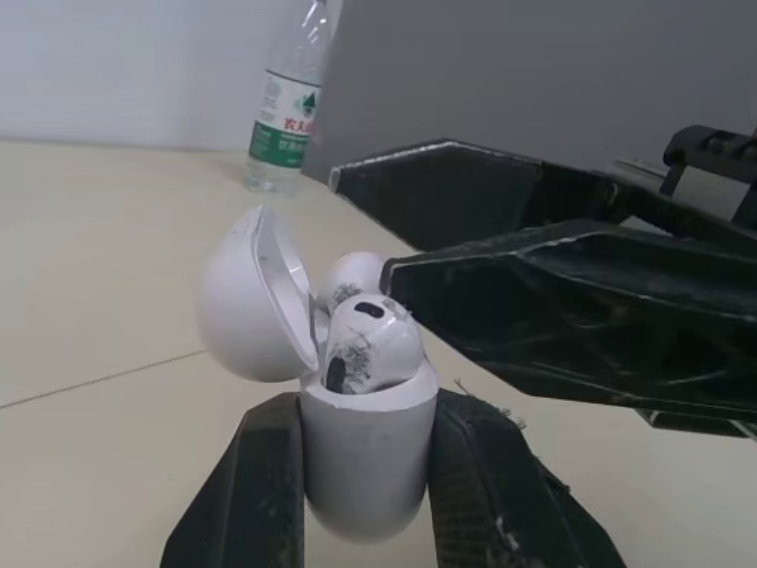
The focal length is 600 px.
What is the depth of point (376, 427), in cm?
7.8
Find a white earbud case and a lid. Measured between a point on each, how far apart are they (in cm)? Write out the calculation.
White earbud case: pixel (361, 454), depth: about 8.0 cm
Lid: pixel (258, 294), depth: about 7.7 cm
Gap across the image: about 2.5 cm
Depth gap = 8.0 - 7.7 = 0.3 cm
Straight-line distance = sqrt(gap across the image^2 + depth gap^2) = sqrt(2.5^2 + 0.3^2) = 2.5 cm
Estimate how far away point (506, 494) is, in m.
0.066
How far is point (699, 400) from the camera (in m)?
0.087
